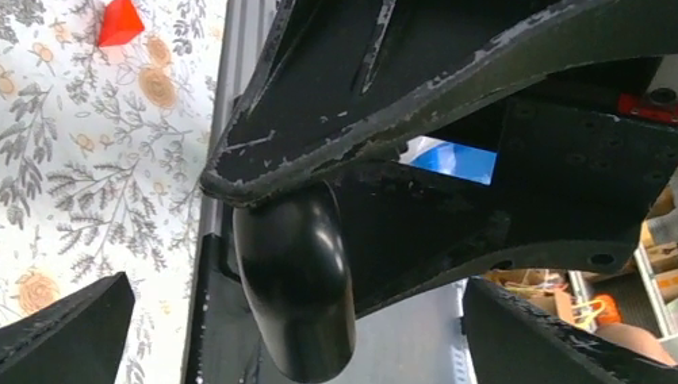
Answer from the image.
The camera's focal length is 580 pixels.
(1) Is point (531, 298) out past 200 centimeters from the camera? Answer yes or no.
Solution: yes
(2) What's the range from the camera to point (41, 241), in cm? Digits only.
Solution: 34.1
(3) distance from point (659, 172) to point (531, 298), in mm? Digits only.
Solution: 3469
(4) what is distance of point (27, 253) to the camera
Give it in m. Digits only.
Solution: 0.331
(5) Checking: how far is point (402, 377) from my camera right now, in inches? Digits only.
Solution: 26.0
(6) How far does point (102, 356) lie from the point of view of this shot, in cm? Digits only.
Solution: 12.5
